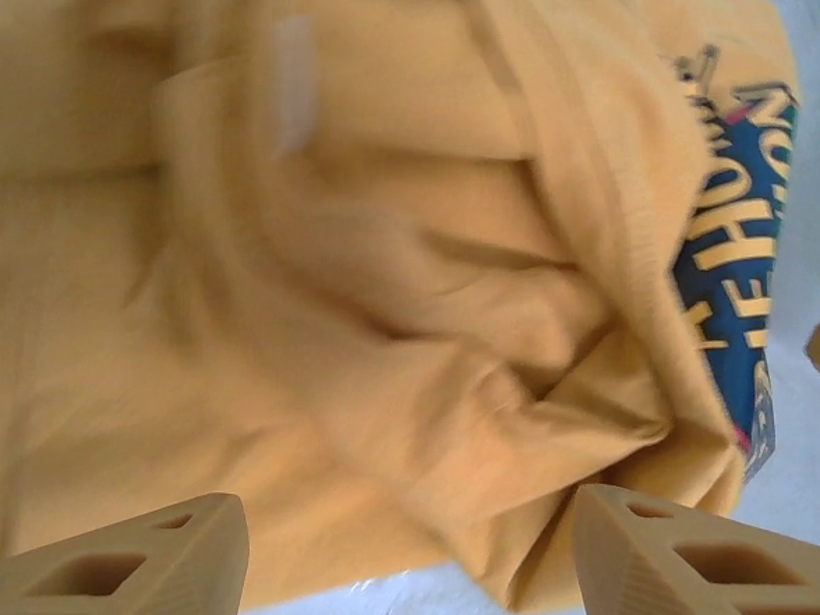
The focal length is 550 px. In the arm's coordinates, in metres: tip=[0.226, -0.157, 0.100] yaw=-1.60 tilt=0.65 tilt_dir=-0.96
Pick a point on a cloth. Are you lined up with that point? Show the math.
Cloth: pixel (200, 265)
Spot straight below the gripper: (260, 406)
Gap right in the picture ≈ -0.017 m
Gap up in the picture ≈ 0.043 m
Picture right, in the arm's axes = (cos(yaw), sin(yaw)) = (cos(-1.60), sin(-1.60)) = (-0.029, -1.000)
Picture up, in the arm's axes = (-sin(yaw), cos(yaw)) = (1.000, -0.029)
Move = gap right · picture right + gap up · picture up = -0.017 · (-0.029, -1.000) + 0.043 · (1.000, -0.029) = (0.043, 0.016) m
New position = tip + move = (0.226, -0.157) + (0.043, 0.016) = (0.269, -0.141) m
Distance to move = √(0.043² + 0.016²) = 0.046 m
Lined up (within 0.02 m)? 0.046 ≥ 0.02, so no
